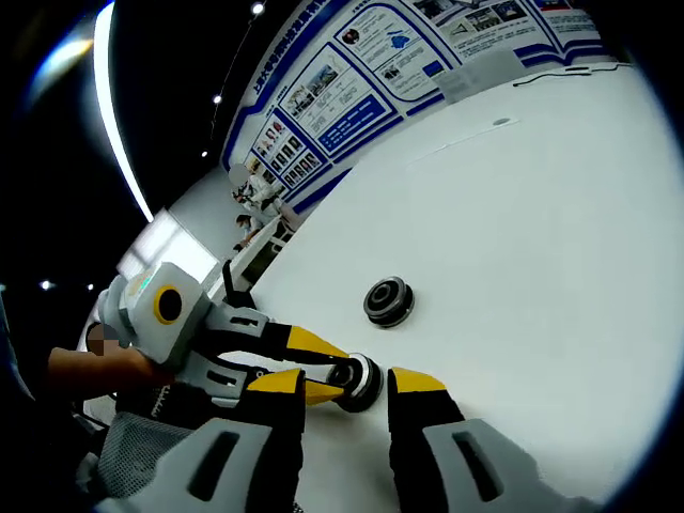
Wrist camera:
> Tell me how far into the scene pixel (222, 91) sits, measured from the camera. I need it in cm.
204.4 cm or so.
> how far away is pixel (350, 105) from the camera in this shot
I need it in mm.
I'd estimate 1939 mm.
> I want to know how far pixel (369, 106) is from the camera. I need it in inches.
About 73.7 in.
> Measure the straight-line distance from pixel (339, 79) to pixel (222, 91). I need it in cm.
approx 171.9 cm
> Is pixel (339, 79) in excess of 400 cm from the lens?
no
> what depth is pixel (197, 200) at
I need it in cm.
Estimated at 335.2 cm.
